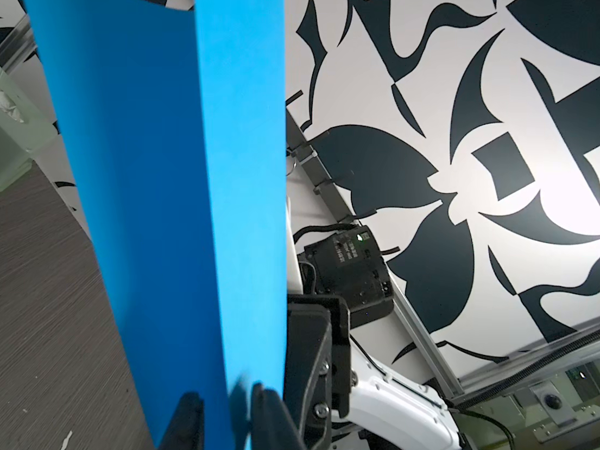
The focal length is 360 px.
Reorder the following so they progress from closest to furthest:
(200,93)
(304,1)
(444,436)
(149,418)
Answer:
(200,93) → (149,418) → (444,436) → (304,1)

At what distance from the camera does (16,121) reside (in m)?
0.507

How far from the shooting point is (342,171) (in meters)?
0.705

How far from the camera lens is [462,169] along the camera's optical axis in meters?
0.704

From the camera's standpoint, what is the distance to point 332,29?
64.0cm

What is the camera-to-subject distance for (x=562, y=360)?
30.02 inches

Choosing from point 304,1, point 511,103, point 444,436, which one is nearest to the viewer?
point 444,436

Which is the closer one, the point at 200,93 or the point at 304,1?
the point at 200,93

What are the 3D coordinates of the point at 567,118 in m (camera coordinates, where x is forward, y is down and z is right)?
(0.682, -0.164, 0.416)

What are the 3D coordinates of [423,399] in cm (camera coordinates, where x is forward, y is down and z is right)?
(43.8, 17.5, 12.6)

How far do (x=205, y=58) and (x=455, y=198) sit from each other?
710 millimetres

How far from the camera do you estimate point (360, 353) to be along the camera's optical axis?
1.334 feet

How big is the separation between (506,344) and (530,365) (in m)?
0.043

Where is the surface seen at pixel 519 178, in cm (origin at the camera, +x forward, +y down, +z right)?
(70.8, -7.7, 35.9)

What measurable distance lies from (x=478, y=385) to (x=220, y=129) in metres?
0.847

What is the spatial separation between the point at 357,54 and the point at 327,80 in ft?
0.200

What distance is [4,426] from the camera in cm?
39.3

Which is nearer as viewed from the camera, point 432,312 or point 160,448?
point 160,448

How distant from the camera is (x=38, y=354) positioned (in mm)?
472

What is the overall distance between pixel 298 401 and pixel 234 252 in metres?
0.101

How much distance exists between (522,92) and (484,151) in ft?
0.326

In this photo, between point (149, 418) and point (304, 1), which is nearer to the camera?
point (149, 418)

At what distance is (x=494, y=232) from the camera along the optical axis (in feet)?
2.405
